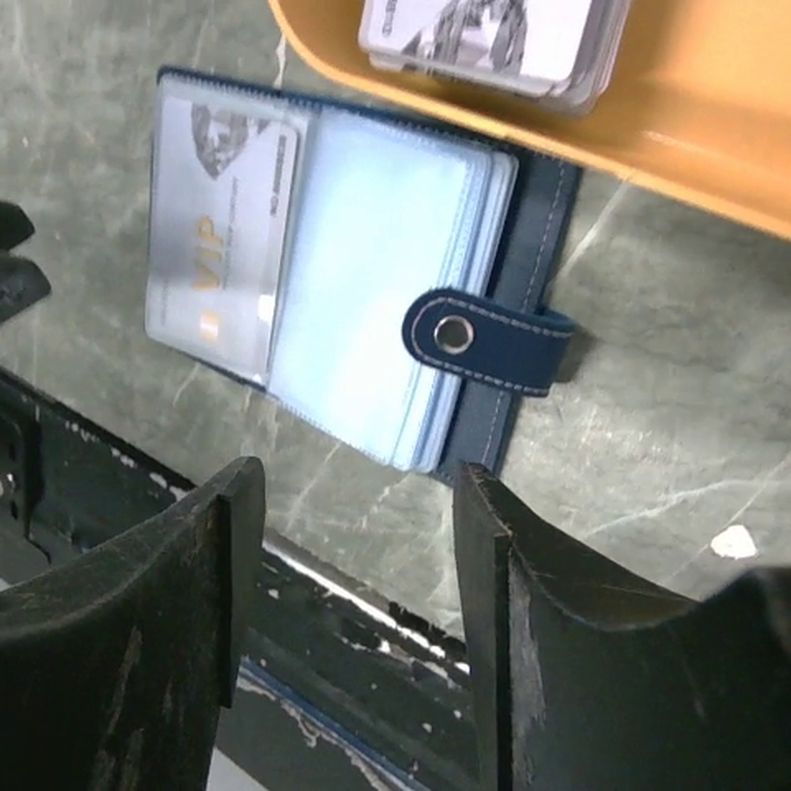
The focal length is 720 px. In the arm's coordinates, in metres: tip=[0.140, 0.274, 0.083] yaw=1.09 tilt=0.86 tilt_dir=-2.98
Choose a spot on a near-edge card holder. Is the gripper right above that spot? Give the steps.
Near-edge card holder: at (472, 358)
Spot straight below the gripper: (505, 415)
Offset right in the image ≈ 0.001 m
Offset up in the image ≈ 0.020 m
Image right, in the arm's axes = (cos(yaw), sin(yaw)) = (cos(1.09), sin(1.09)) = (0.462, 0.887)
Image up, in the arm's axes = (-sin(yaw), cos(yaw)) = (-0.887, 0.462)
Move = offset right · image right + offset up · image up = 0.001 · (0.462, 0.887) + 0.020 · (-0.887, 0.462) = (-0.017, 0.010) m
Goal = tip + move = (0.140, 0.274) + (-0.017, 0.010) = (0.123, 0.284) m
Distance to move = √((-0.017)² + 0.010²) = 0.01972 m
Lined up (within 0.02 m)? 0.01972 < 0.02, so yes
